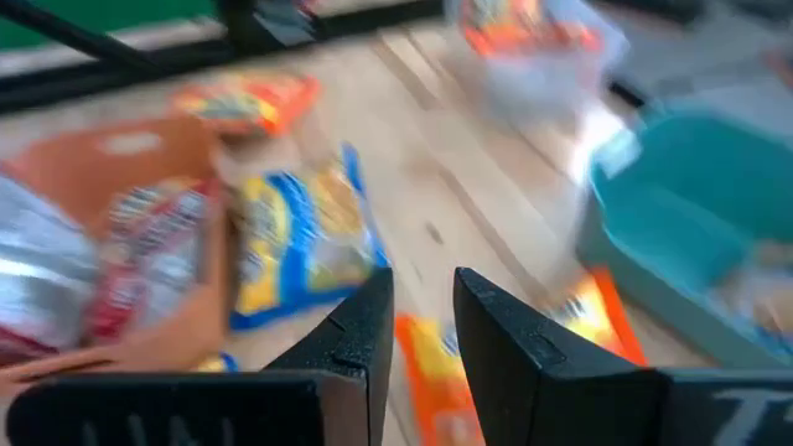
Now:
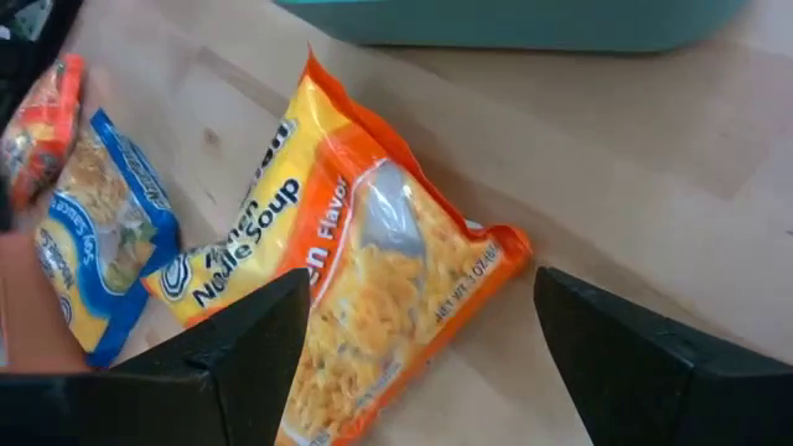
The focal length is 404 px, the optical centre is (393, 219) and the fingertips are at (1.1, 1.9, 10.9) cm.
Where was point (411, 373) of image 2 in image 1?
out of view
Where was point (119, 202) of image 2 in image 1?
[355, 229]
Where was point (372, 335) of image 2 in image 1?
out of view
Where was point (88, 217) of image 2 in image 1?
[315, 217]
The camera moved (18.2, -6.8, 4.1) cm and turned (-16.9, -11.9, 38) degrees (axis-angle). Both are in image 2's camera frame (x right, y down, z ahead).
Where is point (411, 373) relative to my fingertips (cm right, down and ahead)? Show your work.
Match in image 1: out of view, so can't triangulate
Depth by eye ≈ 13.7 cm
Right of the camera = (x - centre x) · depth / focal length = (411 - 393) · 13.7 / 404 = 0.6 cm
Down from the camera = (y - centre y) · depth / focal length = (373 - 219) · 13.7 / 404 = 5.2 cm
From the fingertips = (right, down, depth) - fingertips = (0.6, 5.2, 13.7) - (1.1, 1.9, 10.9) = (-0.5, 3.3, 2.8) cm
Is that point where the fingertips would close? no
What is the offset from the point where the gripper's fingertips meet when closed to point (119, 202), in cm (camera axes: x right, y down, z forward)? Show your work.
Match in image 1: (355, 229)
Lens distortion: small
With the camera's turn undone = (355, 229) rotated by (16.9, 11.9, -38) degrees = (409, 110)
Shift in x = 409 - 119 = 290 px
Pixels from centre = 409 - 393 = 16 px
Depth = (focal length · move right - pixels from centre · move ahead) / shift = (404 · 18.2 - 16 · 4.1) / 290 = (7352.8 - 65.6) / 290 = 7287.2 / 290 = 25.1 cm
Right of the camera ≈ -17.2 cm
Down from the camera ≈ -1.0 cm
From the fingertips = (right, down, depth) - fingertips = (-17.2, -1.0, 25.1) - (1.1, 1.9, 10.9) = (-18.3, -2.9, 14.2) cm
Is that point where the fingertips would close? no
